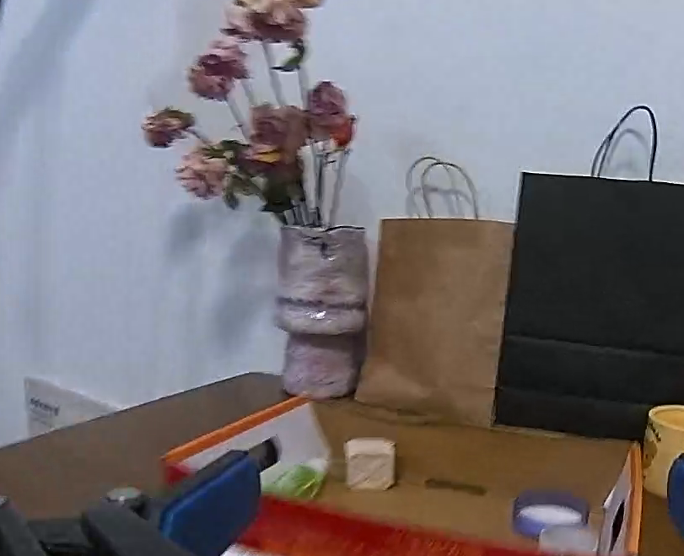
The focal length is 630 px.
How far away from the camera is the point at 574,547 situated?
1.359 ft

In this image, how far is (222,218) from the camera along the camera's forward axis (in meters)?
1.104

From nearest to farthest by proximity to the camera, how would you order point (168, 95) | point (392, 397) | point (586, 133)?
1. point (586, 133)
2. point (392, 397)
3. point (168, 95)

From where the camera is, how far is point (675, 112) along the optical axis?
0.726m

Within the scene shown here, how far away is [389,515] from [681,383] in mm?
377

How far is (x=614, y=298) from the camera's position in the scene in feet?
2.228

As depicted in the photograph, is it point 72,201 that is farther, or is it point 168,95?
point 72,201

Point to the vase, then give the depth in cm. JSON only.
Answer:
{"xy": [324, 325], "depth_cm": 87.3}

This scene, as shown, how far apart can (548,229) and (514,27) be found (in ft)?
1.061

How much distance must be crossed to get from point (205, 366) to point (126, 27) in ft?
2.427

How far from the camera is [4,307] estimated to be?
149.7 cm

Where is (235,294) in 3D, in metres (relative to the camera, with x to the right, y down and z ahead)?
(-0.187, 0.027, 1.095)

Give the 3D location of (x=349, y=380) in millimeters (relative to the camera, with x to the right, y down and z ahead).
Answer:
(10, 148, 909)

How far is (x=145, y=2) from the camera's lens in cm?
120.8

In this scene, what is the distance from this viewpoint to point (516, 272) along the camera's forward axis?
0.743m

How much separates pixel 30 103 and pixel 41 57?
0.382 ft

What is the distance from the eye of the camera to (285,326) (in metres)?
0.889
